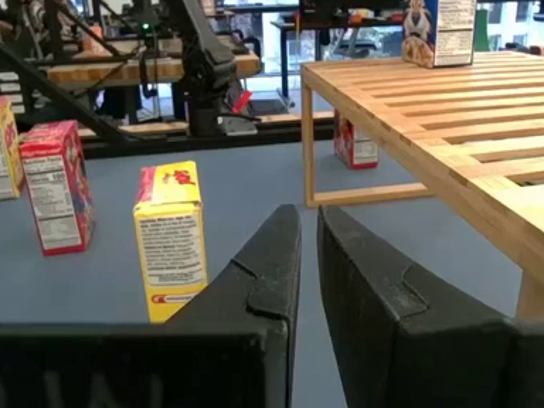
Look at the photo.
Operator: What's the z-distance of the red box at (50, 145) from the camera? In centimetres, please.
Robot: 43.4 centimetres
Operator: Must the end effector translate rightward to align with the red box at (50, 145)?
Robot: no
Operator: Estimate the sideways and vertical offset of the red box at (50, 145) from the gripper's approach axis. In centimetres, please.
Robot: left: 22.0 centimetres and down: 8.9 centimetres
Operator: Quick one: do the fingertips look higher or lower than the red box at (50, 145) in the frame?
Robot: lower
